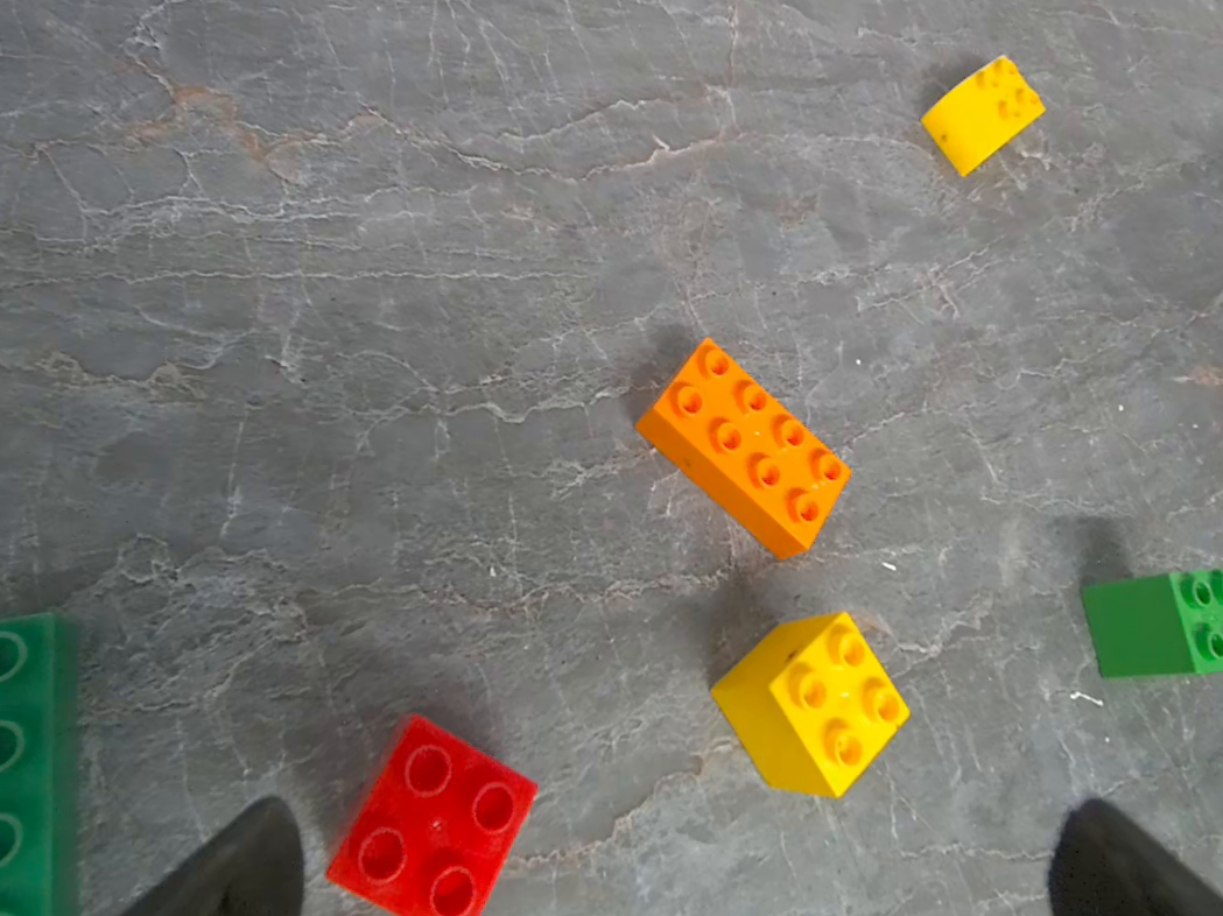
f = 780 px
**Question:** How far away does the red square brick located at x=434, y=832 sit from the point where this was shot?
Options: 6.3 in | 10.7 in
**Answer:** 6.3 in

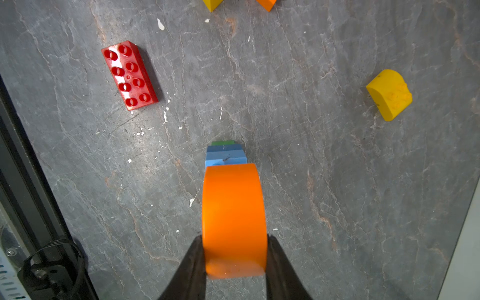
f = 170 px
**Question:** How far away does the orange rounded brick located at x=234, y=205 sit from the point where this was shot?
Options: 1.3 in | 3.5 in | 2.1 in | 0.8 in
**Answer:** 3.5 in

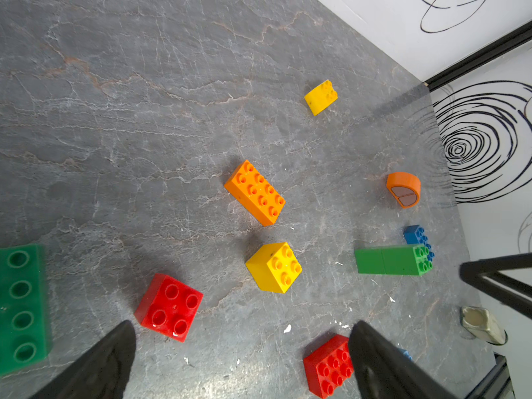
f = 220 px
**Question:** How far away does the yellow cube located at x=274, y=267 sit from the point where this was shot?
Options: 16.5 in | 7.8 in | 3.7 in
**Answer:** 7.8 in

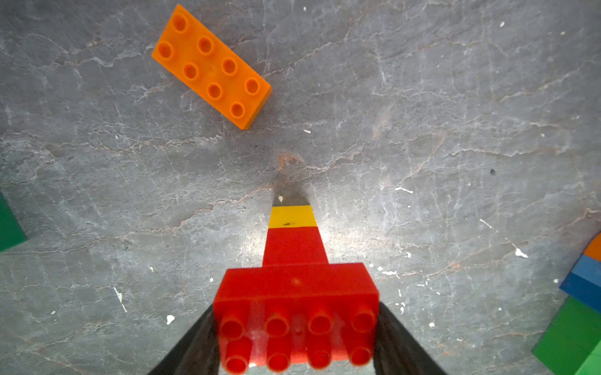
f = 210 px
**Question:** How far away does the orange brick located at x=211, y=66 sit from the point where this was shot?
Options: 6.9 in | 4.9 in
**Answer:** 4.9 in

